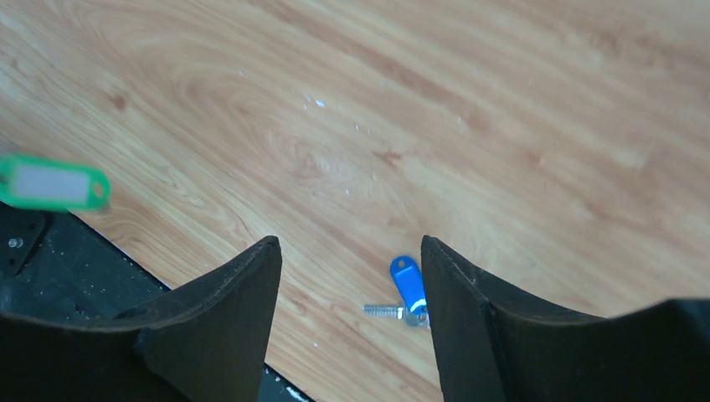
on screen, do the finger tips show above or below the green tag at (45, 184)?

below

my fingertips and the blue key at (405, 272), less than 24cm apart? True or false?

true

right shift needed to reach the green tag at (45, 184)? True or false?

false

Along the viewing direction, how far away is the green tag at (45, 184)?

roughly 33.7cm

